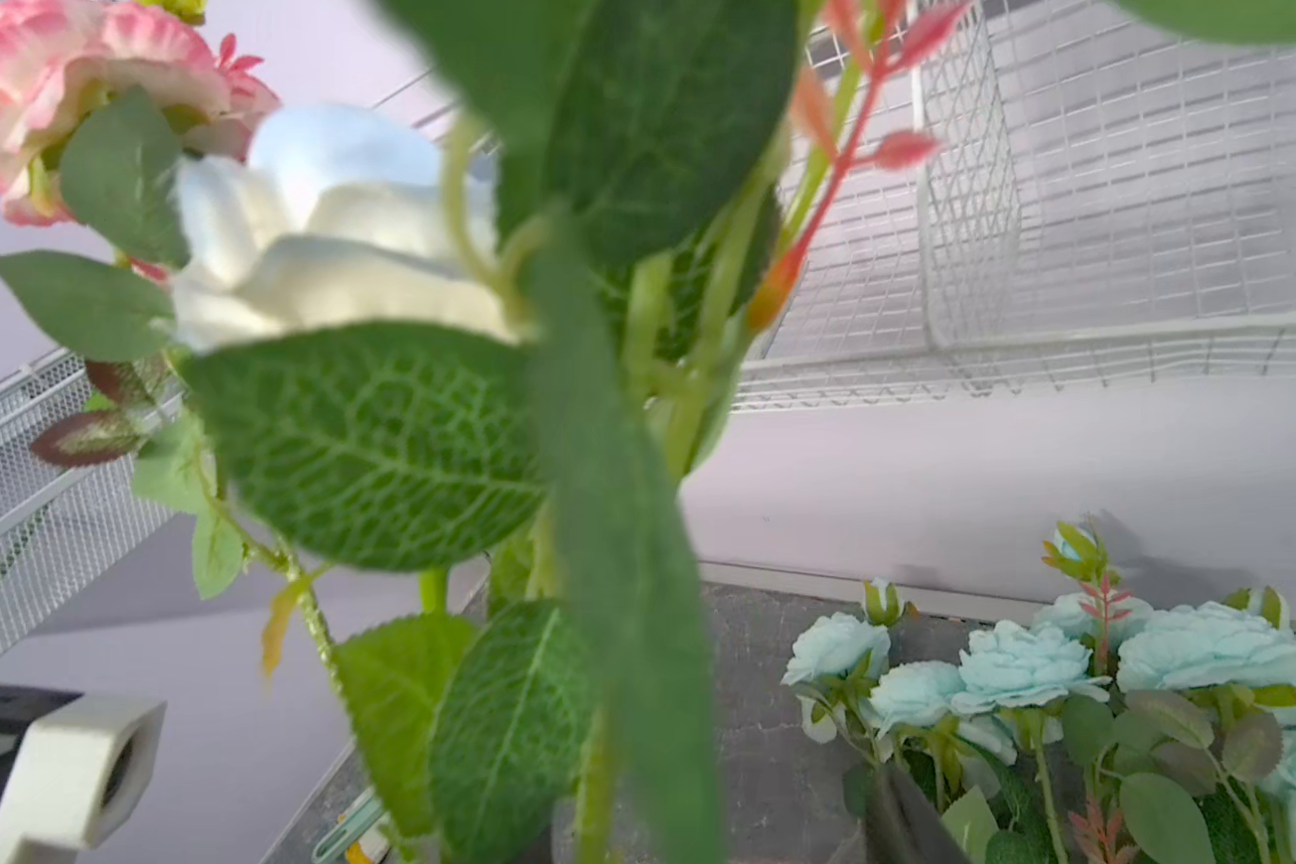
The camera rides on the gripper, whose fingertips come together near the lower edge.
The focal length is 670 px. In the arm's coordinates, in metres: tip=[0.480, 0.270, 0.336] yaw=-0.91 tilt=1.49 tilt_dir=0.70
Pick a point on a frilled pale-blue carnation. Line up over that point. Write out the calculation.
Frilled pale-blue carnation: at (1198, 648)
Where the gripper would land: (703, 815)
Gap right in the picture ~ 0.146 m
Gap up in the picture ~ 0.157 m
Picture right, in the arm's axes = (cos(yaw), sin(yaw)) = (cos(-0.91), sin(-0.91)) = (0.614, -0.790)
Picture up, in the arm's axes = (-sin(yaw), cos(yaw)) = (0.790, 0.614)
Move = gap right * picture right + gap up * picture up = 0.146 * (0.614, -0.790) + 0.157 * (0.790, 0.614) = (0.214, -0.019) m
Target = tip + move = (0.480, 0.270) + (0.214, -0.019) = (0.694, 0.251) m
Length of the move = sqrt(0.214**2 + (-0.019)**2) = 0.215 m
Lined up before moving (within 0.02 m)? 0.215 >= 0.02, so no
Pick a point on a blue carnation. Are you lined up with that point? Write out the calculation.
Blue carnation: at (1019, 667)
Where the gripper would land: (703, 815)
Gap right in the picture ~ 0.075 m
Gap up in the picture ~ 0.186 m
Picture right, in the arm's axes = (cos(yaw), sin(yaw)) = (cos(-0.91), sin(-0.91)) = (0.614, -0.790)
Picture up, in the arm's axes = (-sin(yaw), cos(yaw)) = (0.790, 0.614)
Move = gap right * picture right + gap up * picture up = 0.075 * (0.614, -0.790) + 0.186 * (0.790, 0.614) = (0.193, 0.055) m
Target = tip + move = (0.480, 0.270) + (0.193, 0.055) = (0.673, 0.325) m
Length of the move = sqrt(0.193**2 + 0.055**2) = 0.201 m
Lined up (within 0.02 m)? 0.201 >= 0.02, so no
